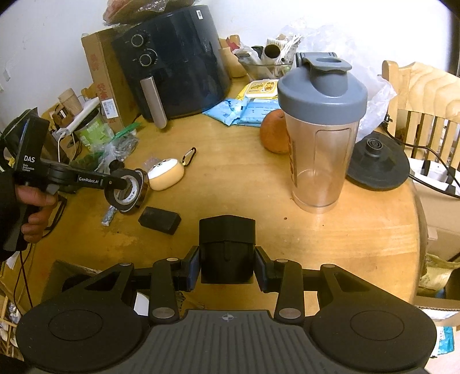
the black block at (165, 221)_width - 3 centimetres
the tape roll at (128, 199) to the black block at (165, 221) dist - 8 centimetres
